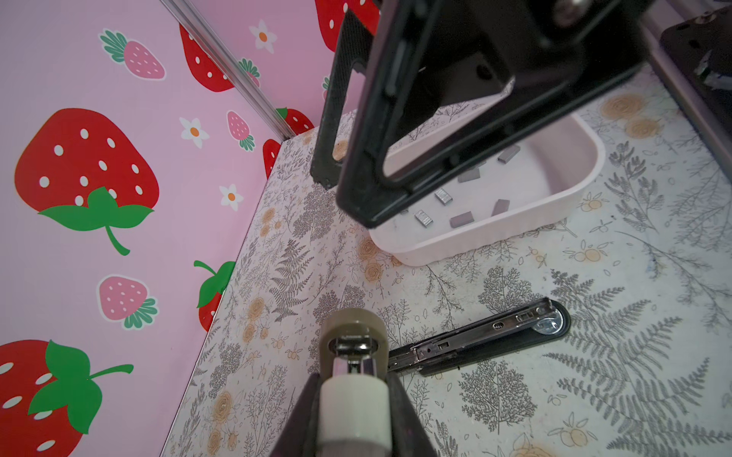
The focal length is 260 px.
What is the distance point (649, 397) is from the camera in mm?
197

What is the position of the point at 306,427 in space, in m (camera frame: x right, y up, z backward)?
(-0.013, -0.046, -0.067)

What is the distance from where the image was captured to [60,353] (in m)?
0.37

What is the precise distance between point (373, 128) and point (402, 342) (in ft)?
0.95

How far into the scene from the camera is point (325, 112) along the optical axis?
0.441 ft

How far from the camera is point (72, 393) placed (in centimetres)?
36.9

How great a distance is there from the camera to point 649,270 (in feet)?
0.76

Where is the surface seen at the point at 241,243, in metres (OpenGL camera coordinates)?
(-0.284, -0.009, -0.636)

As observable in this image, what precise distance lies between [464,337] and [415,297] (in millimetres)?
82

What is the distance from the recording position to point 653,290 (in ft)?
0.73

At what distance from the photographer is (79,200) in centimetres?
40.2

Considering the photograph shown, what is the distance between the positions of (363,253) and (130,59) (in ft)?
1.85

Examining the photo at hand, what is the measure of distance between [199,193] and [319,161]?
0.54 m

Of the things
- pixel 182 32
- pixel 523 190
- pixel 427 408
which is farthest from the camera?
pixel 182 32

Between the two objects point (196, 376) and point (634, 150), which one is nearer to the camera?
point (634, 150)

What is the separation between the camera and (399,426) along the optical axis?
6.7cm

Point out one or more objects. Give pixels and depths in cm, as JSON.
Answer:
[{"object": "long black stapler", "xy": [475, 340], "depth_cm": 24.8}, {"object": "small stapler", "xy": [353, 336], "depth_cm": 9.4}, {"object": "pale pink tray", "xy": [494, 238], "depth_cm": 29.6}]

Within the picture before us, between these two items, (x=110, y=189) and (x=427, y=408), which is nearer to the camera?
(x=427, y=408)
